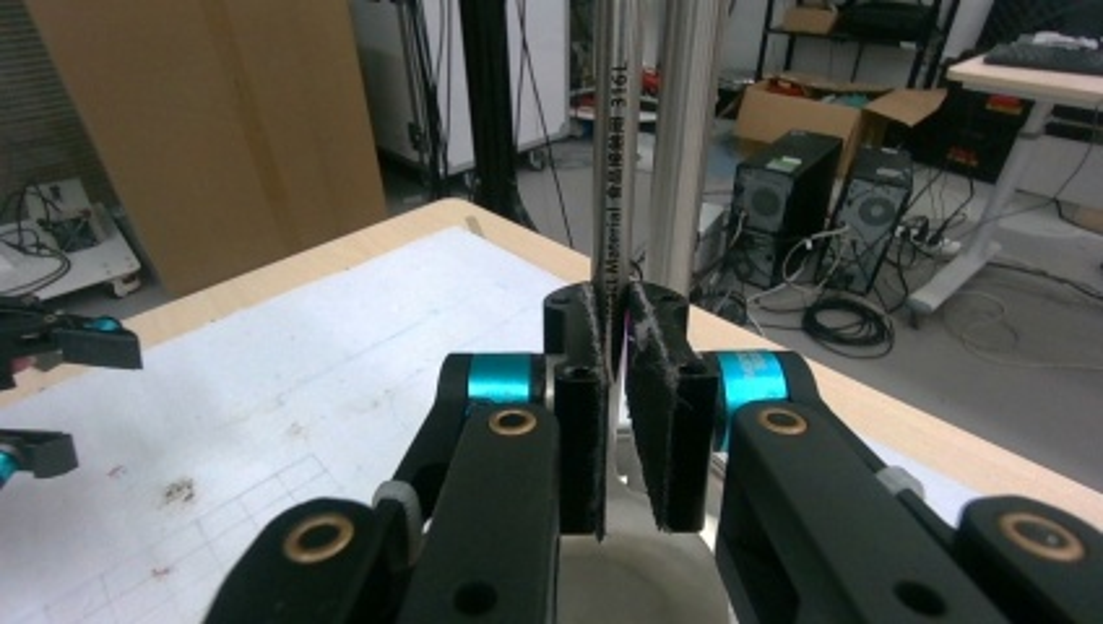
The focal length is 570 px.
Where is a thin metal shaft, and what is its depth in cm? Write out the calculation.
Pixel: (680, 126)
Endpoints: (656, 140), (705, 146)
Span in the image = sqrt((705 - 656)^2 + (146 - 140)^2) = 49 px
Physical span ≈ 1.6 cm
Depth = focal length * physical span / span in the image = 570 * 1.6 / 49 = 18.6 cm
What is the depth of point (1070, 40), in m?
1.262
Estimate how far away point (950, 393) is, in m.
1.313
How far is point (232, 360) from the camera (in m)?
0.451
